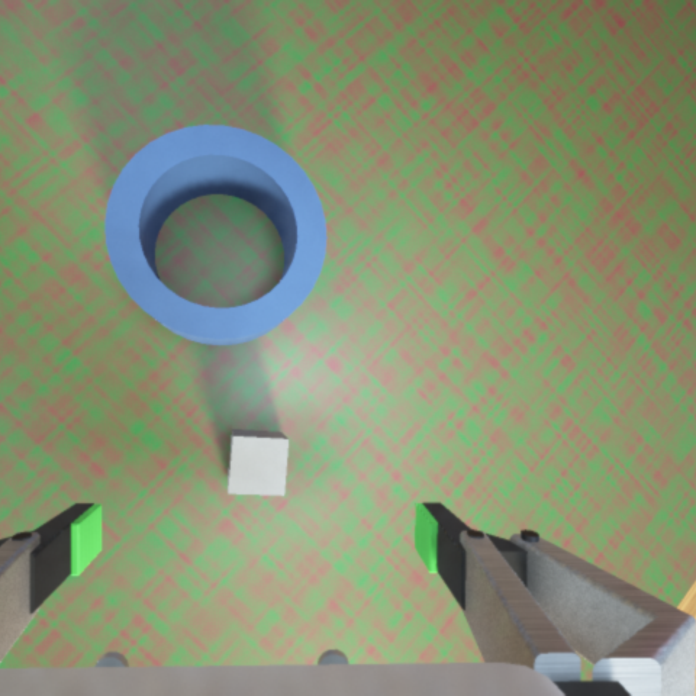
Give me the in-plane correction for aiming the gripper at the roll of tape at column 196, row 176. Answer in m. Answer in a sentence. The horizontal and vertical correction to target the roll of tape at column 196, row 176 is 0.040 metres left and 0.151 metres up.
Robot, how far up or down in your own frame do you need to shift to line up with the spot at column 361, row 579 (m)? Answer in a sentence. The up/down offset of the spot at column 361, row 579 from the tool axis, in the gripper's frame, is 0.081 metres down.
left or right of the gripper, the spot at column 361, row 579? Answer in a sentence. For alignment with the spot at column 361, row 579, the direction of travel is right.
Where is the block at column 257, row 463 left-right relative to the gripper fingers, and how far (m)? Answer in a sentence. The left-right offset of the block at column 257, row 463 with respect to the end effector is 0.007 metres left.
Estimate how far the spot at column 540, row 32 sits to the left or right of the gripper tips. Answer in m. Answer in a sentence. To be in line with the spot at column 540, row 32, the fingertips should slide 0.187 metres right.
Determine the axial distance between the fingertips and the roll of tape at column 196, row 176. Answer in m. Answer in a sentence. The forward offset of the roll of tape at column 196, row 176 from the gripper's fingertips along the approach axis is 0.086 metres.
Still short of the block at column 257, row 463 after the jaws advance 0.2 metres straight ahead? no
